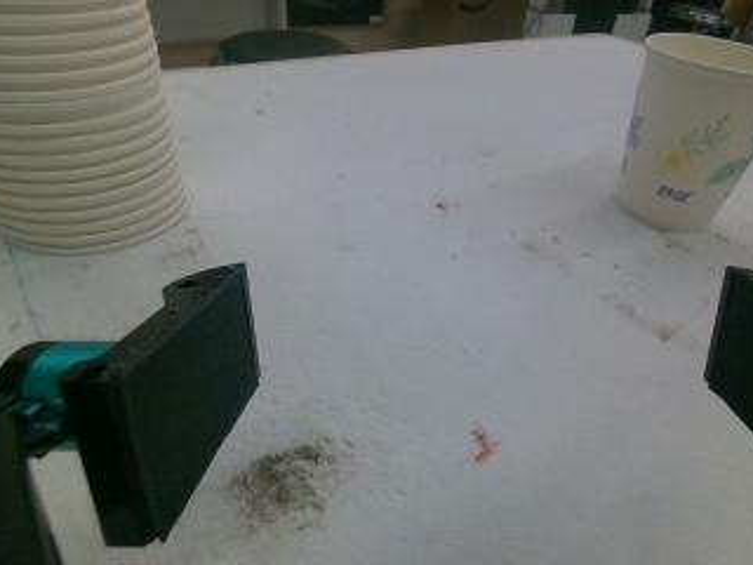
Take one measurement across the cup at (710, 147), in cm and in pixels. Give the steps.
Actual size ≈ 9.6 cm
Edges: (694, 228), (732, 44)
Apparent size = sqrt((732 - 694)^2 + (228 - 44)^2) = 188 px
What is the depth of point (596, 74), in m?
0.509
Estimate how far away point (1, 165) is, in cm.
17.2
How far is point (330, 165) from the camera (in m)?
0.276
